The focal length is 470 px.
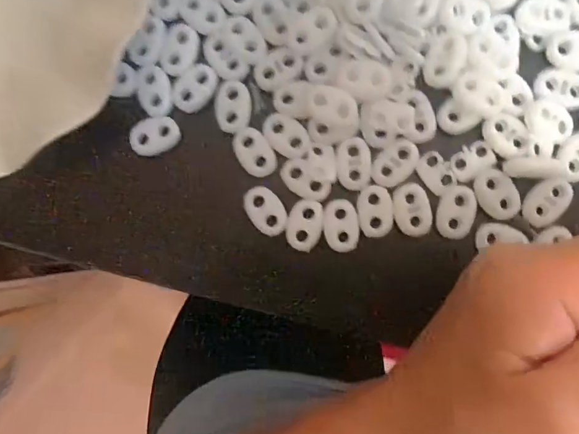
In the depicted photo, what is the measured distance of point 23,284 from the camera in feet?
2.815

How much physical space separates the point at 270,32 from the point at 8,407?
1028 millimetres

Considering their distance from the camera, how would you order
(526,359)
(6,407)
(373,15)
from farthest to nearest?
(6,407) > (373,15) > (526,359)

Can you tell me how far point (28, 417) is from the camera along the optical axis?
3.165 feet

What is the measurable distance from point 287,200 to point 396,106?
6.1 centimetres

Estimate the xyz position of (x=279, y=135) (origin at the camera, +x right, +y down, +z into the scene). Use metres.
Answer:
(-0.005, -0.036, 0.212)

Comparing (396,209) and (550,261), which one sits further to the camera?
(396,209)

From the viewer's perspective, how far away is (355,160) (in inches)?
8.25

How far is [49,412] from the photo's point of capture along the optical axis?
1003 mm

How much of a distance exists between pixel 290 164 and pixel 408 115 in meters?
0.054

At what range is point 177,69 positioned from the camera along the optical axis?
0.216 m

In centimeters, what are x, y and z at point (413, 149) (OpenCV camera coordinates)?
(5.3, -2.9, 21.0)

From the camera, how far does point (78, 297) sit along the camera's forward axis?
0.986 meters

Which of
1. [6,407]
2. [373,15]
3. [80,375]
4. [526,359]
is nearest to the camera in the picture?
[526,359]

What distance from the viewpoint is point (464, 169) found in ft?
0.698

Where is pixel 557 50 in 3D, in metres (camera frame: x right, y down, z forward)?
(0.112, -0.070, 0.211)

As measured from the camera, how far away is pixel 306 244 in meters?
0.209

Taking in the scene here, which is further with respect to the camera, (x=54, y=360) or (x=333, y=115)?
(x=54, y=360)

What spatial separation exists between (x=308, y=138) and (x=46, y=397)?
1.043 meters

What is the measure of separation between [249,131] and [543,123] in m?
0.123

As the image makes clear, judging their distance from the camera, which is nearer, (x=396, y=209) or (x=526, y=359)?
(x=526, y=359)

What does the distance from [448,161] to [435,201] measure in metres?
0.019

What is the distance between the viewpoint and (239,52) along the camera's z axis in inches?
8.44
